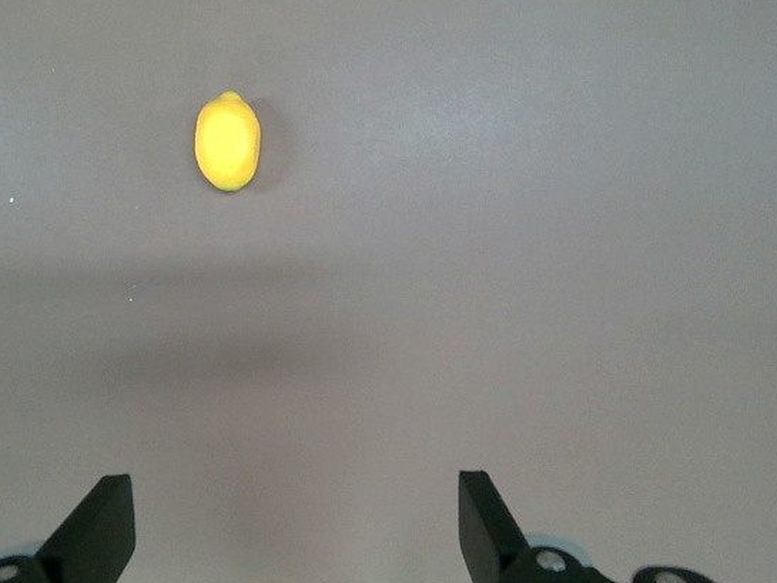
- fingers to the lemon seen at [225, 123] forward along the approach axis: 0.350 m.
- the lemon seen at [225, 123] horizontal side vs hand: Left.
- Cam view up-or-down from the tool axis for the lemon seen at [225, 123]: Up.
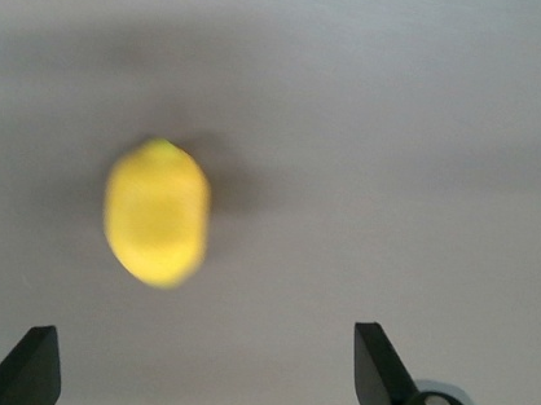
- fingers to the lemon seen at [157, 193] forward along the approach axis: 0.118 m.
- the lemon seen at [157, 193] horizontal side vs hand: Left.
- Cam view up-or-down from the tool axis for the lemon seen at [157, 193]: Up.
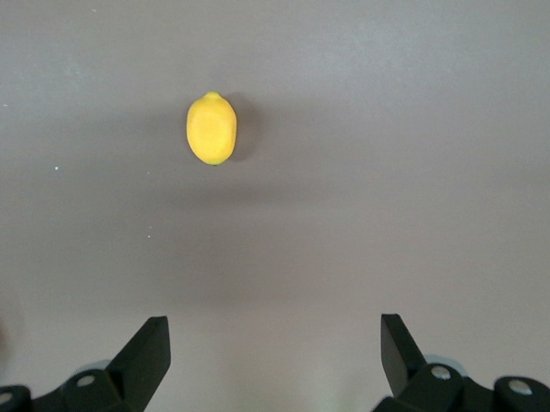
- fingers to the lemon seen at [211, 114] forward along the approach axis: 0.277 m.
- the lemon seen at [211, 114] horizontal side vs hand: Left.
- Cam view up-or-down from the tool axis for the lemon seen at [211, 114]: Up.
